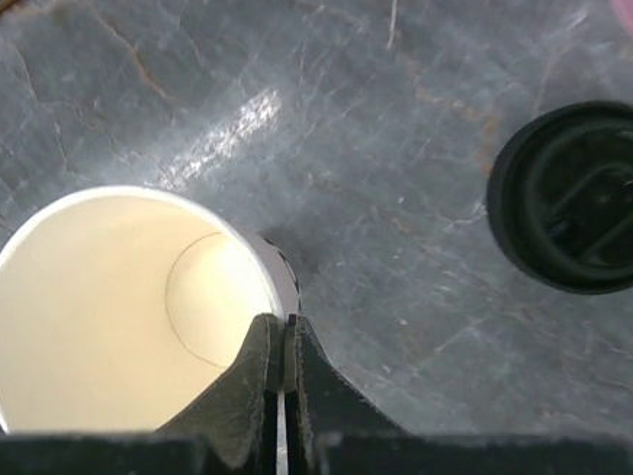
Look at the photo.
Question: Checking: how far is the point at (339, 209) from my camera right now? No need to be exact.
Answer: 29 centimeters

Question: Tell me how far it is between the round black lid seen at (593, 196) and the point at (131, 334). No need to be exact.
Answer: 21 centimeters

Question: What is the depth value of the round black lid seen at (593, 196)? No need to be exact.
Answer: 26 centimeters

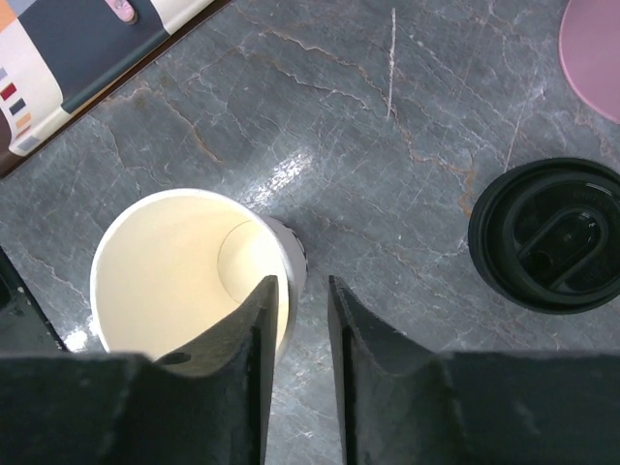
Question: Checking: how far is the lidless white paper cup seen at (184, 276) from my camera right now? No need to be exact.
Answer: 21 centimeters

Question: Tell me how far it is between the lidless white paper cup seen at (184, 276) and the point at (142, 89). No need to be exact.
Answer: 15 centimeters

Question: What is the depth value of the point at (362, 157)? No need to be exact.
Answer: 25 centimeters

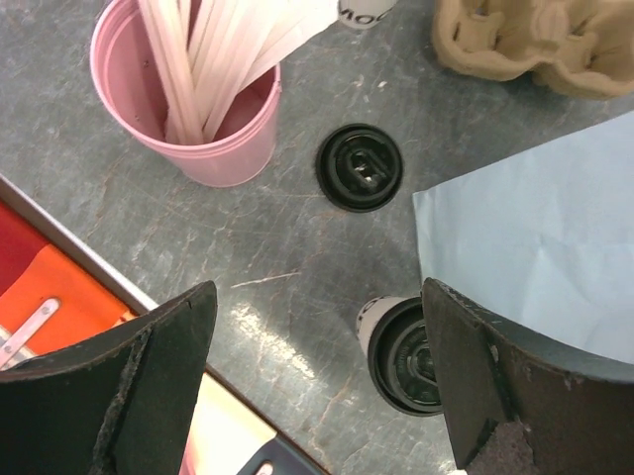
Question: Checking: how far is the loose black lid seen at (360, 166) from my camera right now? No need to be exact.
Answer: 38 centimeters

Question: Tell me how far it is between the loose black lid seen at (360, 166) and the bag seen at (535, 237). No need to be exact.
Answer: 19 centimeters

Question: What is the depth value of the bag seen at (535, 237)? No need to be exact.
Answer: 22 centimeters

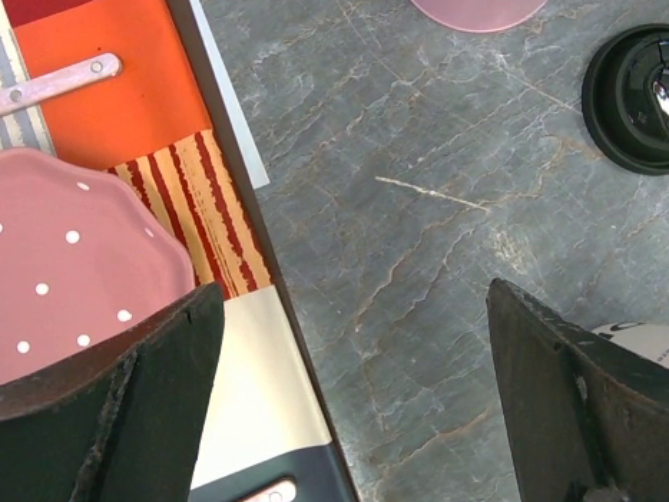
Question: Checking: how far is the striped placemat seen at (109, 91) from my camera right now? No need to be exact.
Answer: 31 centimeters

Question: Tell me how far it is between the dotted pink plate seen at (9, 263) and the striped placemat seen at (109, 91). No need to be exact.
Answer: 11 centimeters

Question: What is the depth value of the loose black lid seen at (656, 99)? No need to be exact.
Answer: 30 centimeters

